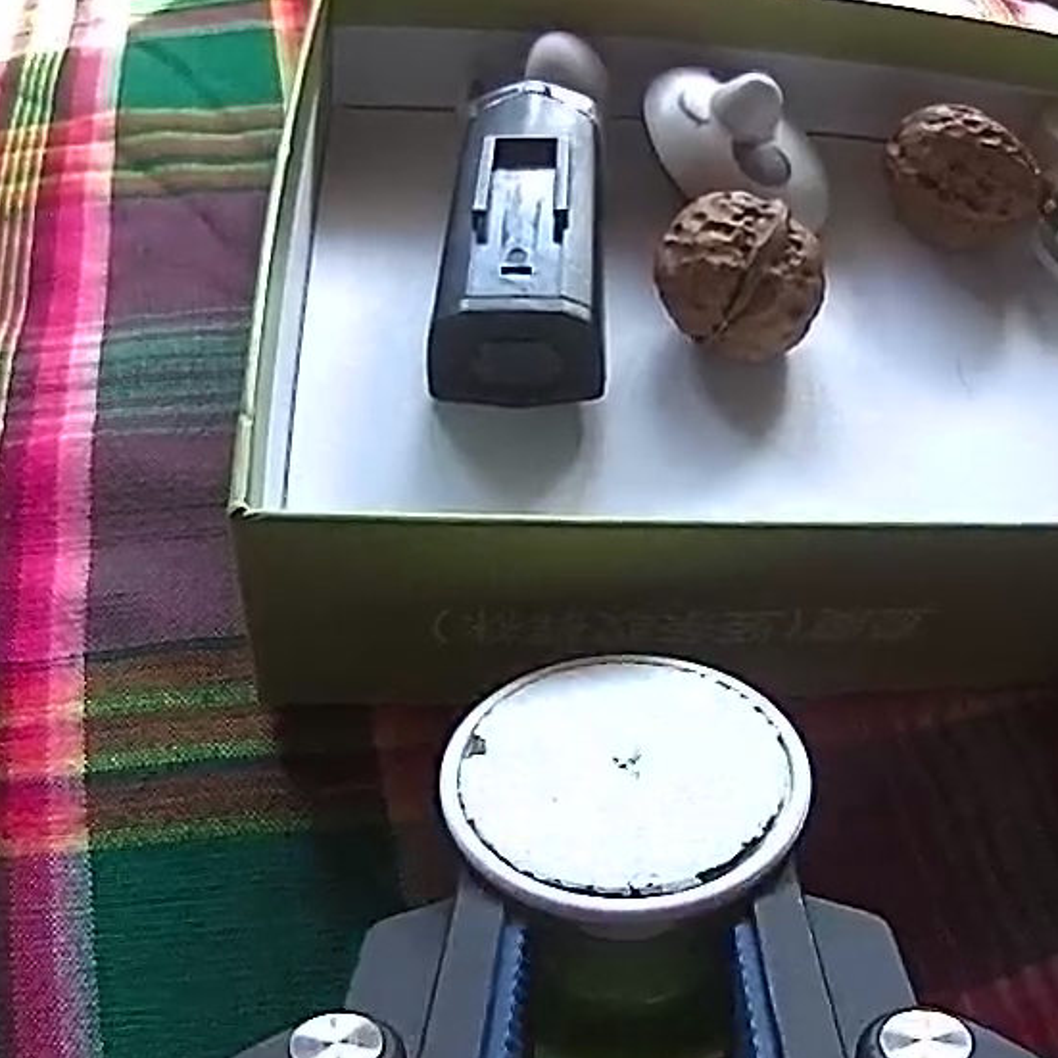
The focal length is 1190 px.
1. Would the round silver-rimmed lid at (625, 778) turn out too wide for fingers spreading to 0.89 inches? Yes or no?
yes
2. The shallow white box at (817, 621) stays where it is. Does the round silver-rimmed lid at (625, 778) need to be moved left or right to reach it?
right
